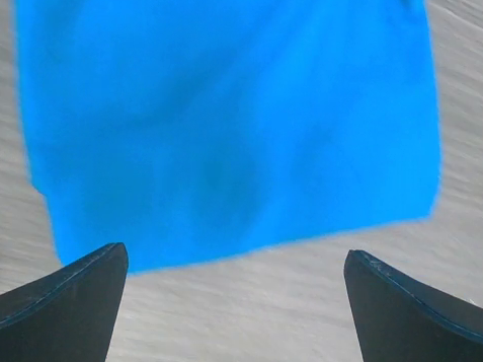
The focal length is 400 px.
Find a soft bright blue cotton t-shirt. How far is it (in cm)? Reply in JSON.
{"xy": [217, 113], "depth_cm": 21.2}
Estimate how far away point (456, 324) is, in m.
0.076
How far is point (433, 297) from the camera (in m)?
0.095
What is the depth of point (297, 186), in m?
0.225
